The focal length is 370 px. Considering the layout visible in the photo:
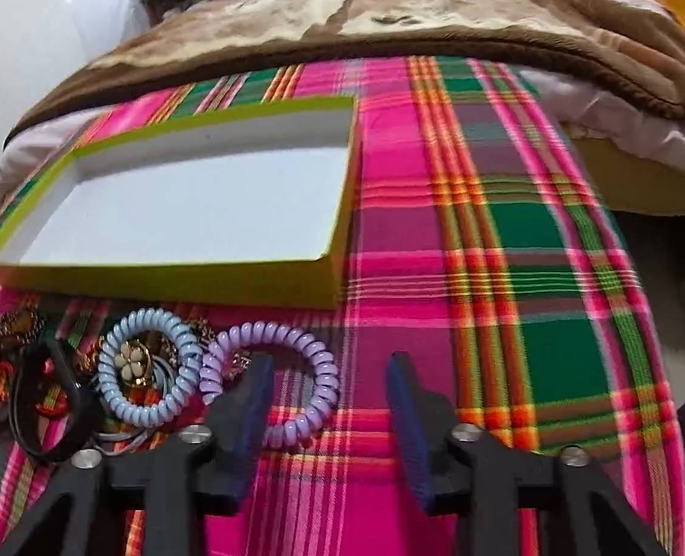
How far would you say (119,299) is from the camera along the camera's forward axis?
7.19 inches

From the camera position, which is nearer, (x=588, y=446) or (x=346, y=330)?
(x=588, y=446)

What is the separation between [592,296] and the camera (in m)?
0.147

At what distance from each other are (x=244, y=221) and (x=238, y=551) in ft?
0.550

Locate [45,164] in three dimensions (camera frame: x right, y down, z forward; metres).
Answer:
(-0.378, -0.143, 0.345)

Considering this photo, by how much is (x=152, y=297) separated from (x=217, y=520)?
0.115 meters

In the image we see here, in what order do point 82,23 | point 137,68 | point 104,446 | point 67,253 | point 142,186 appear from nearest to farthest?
1. point 104,446
2. point 67,253
3. point 142,186
4. point 137,68
5. point 82,23

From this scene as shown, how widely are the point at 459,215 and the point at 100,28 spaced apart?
7.583ft

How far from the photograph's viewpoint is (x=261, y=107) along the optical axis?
0.793ft

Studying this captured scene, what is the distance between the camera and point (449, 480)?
0.067m

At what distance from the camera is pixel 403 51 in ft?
1.448

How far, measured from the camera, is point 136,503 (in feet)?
0.201

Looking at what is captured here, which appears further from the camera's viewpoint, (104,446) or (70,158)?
(70,158)

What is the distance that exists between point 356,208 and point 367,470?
135 mm

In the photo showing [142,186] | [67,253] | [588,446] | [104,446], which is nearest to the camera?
[588,446]

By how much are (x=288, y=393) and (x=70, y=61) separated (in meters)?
2.093

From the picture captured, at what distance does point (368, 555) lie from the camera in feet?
0.320

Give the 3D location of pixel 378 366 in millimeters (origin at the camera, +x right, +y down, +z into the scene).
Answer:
(14, 35, 143)

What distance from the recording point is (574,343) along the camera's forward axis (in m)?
0.135

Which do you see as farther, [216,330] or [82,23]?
[82,23]

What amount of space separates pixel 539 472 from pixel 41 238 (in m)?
0.350

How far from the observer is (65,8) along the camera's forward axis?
3.596ft

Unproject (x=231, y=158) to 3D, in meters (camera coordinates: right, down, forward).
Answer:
(-0.081, -0.087, 0.253)
